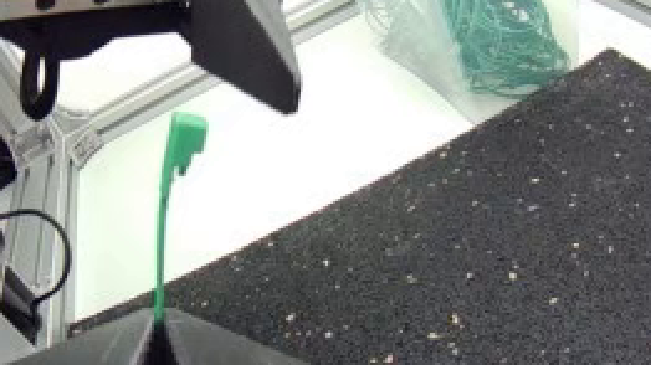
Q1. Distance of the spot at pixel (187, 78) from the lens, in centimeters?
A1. 75.2 cm

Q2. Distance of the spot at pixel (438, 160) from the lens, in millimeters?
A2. 481 mm

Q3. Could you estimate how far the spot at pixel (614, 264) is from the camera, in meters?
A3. 0.345 m

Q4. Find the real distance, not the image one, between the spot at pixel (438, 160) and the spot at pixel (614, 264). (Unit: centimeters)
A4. 18.5 cm

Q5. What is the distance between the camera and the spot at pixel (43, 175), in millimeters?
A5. 655 mm

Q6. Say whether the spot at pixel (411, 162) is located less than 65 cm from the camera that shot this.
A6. Yes

